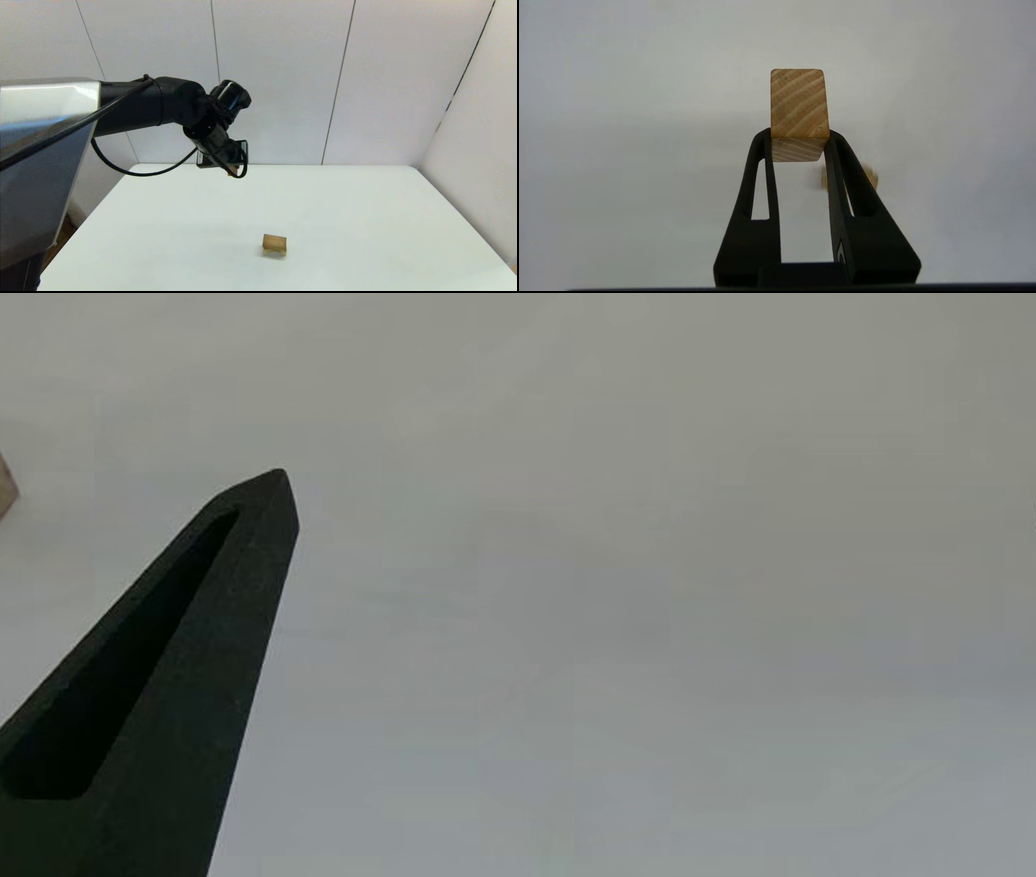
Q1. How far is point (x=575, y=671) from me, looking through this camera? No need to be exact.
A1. 15 inches

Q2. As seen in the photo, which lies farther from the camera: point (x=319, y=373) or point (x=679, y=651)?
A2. Point (x=319, y=373)

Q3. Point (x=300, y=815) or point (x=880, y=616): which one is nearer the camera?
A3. Point (x=300, y=815)

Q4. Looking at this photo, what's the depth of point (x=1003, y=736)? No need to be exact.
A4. 14 inches

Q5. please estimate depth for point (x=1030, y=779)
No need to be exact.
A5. 14 inches

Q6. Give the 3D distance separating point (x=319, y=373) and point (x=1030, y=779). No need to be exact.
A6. 16 inches

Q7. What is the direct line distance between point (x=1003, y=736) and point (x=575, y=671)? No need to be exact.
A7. 6 inches

